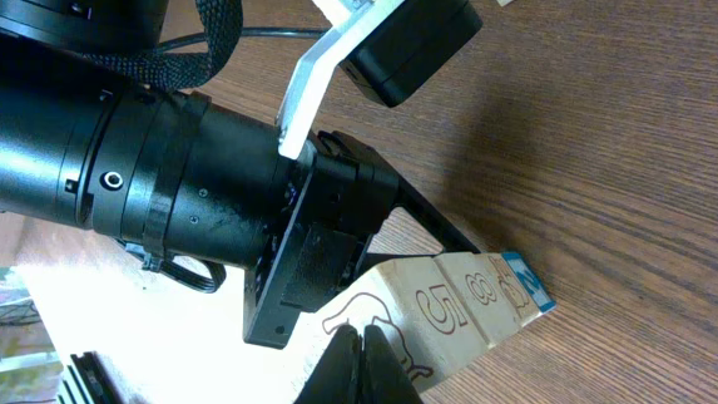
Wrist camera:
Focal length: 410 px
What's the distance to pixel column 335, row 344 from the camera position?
3.2 in
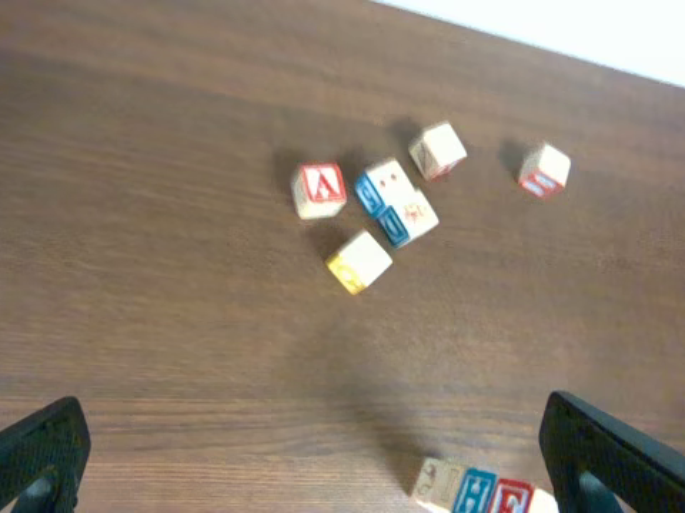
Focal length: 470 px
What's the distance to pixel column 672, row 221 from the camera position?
20.3 in
